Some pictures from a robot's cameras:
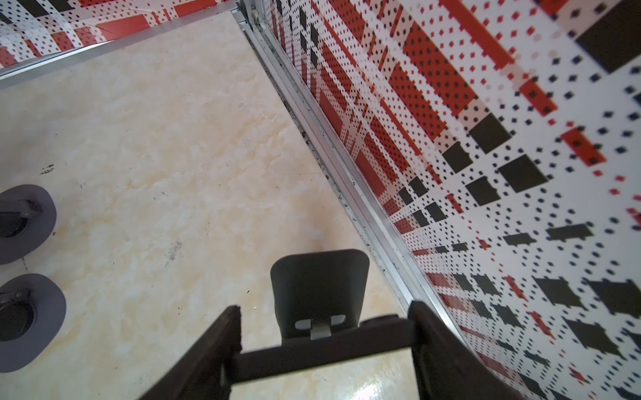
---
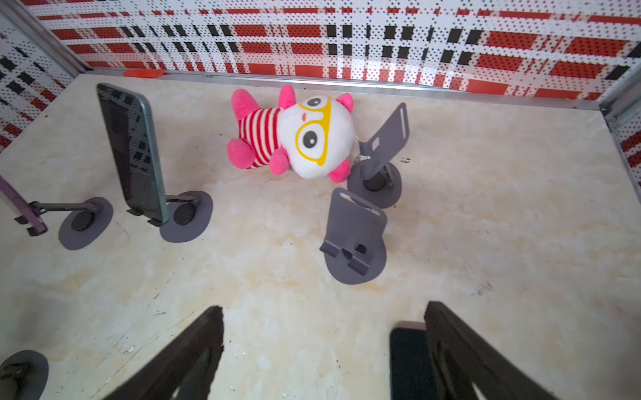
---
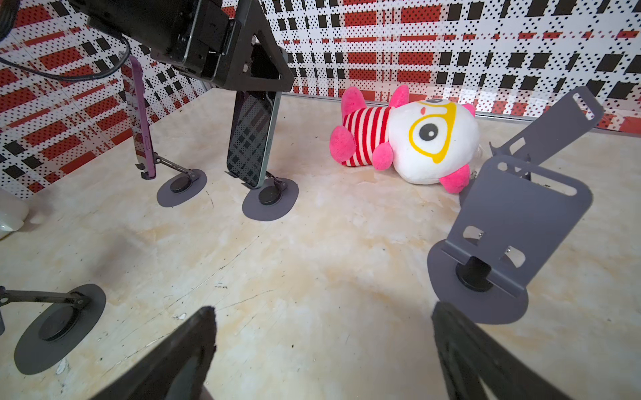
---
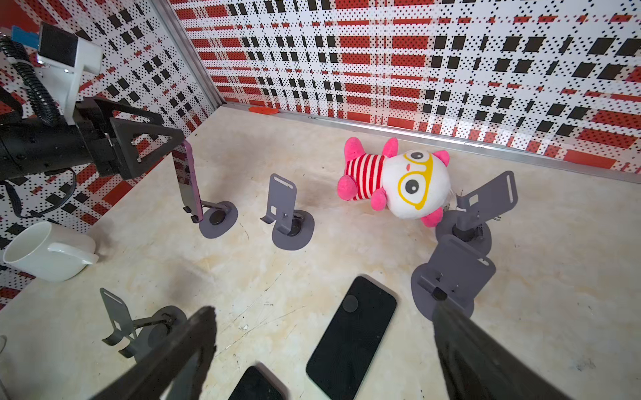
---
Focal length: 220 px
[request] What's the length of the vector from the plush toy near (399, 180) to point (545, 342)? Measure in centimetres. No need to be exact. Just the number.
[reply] 26
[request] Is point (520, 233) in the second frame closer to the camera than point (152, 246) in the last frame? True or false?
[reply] true
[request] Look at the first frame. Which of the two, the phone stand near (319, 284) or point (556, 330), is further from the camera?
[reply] point (556, 330)
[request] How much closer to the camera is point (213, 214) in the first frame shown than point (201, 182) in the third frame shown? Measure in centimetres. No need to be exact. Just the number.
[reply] 11
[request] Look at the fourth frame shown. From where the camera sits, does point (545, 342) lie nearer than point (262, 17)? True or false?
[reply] true
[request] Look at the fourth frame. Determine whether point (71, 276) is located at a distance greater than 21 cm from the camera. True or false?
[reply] true
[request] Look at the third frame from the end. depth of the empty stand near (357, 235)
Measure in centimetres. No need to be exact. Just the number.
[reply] 23
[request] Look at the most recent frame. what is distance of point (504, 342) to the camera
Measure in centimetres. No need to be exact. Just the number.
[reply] 29
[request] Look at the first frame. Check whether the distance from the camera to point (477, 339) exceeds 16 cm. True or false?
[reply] true
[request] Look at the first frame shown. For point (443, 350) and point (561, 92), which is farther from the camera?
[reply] point (561, 92)
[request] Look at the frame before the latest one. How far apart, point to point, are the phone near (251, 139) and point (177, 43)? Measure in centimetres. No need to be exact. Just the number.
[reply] 11
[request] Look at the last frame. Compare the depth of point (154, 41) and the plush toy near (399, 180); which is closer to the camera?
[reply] plush toy near (399, 180)
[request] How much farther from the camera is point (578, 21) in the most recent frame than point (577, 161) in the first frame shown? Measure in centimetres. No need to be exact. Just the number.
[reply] 21
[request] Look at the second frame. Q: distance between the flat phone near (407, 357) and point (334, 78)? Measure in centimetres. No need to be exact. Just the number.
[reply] 49
